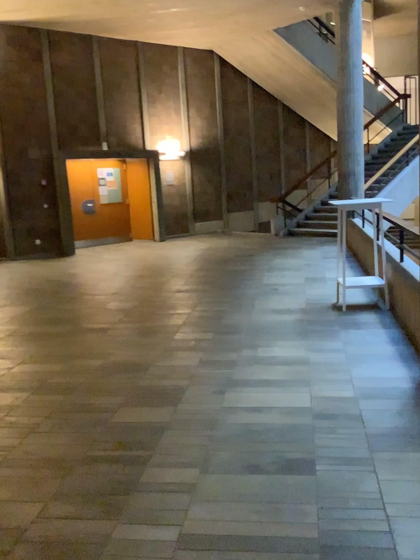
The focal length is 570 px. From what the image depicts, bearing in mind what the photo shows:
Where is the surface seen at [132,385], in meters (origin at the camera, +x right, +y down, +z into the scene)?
(-0.58, 0.79, 4.33)

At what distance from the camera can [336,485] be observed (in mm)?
2828

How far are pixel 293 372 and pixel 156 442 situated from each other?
1.41m

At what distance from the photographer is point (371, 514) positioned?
2588mm

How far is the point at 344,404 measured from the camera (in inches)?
148

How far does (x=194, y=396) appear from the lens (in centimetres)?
406

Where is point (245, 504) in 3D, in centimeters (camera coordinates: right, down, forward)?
(16, 104, 272)

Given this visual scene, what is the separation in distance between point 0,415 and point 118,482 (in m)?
1.32

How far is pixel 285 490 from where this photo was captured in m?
2.81

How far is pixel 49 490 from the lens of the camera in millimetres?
2946

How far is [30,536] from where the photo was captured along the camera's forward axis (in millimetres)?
2594

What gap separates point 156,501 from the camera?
279cm

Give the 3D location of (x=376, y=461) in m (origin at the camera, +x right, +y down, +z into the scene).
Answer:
(0.87, 0.95, 3.03)

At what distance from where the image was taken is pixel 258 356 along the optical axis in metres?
4.84
